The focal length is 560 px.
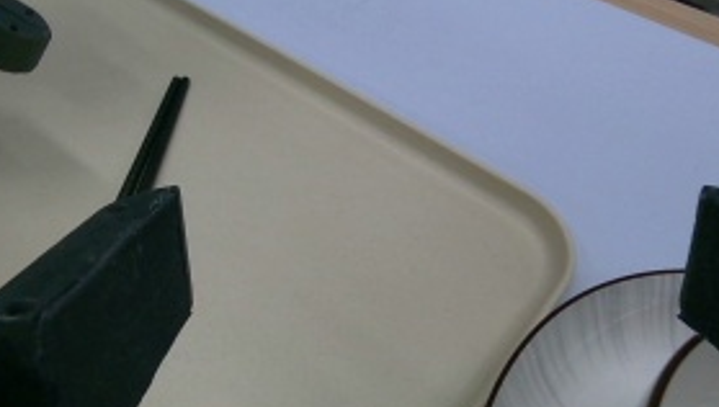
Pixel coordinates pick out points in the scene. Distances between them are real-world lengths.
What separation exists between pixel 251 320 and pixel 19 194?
116mm

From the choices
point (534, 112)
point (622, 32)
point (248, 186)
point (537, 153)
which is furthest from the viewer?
point (622, 32)

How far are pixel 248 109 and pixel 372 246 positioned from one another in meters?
0.103

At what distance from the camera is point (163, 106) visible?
27.1 cm

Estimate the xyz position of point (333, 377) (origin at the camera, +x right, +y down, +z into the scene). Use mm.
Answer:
(-8, 56, 183)

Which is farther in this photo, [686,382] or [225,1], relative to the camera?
[225,1]

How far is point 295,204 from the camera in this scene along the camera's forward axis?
0.769ft

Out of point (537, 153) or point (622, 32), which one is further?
point (622, 32)

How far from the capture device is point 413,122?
0.278 meters

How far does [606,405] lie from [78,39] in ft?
1.028

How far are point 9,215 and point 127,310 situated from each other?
0.185 metres

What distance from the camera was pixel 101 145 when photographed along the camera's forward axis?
0.835 feet

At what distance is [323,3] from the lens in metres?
0.359

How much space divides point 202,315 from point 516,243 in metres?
0.122

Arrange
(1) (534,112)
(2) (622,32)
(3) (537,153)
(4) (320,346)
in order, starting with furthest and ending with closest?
1. (2) (622,32)
2. (1) (534,112)
3. (3) (537,153)
4. (4) (320,346)

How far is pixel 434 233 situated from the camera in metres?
0.227

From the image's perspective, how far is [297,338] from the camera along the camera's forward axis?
0.632ft

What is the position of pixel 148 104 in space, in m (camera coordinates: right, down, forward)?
(-0.103, -0.049, 0.276)

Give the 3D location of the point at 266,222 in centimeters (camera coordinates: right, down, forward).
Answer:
(-3.7, 0.7, 22.7)

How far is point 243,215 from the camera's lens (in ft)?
0.754

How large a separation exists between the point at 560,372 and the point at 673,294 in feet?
0.160

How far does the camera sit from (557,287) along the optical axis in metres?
0.197

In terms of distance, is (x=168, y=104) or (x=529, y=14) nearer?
(x=168, y=104)
